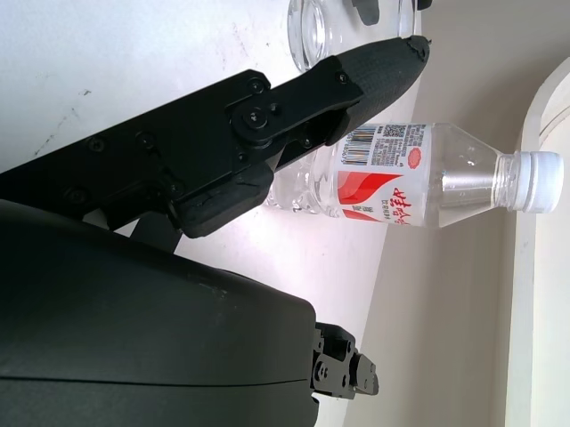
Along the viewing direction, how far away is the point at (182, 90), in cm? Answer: 17.5
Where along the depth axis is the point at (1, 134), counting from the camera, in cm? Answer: 11.1
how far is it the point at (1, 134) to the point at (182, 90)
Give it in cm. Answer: 8.3
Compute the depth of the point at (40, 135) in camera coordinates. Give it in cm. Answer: 12.1
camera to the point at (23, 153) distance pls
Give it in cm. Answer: 11.7
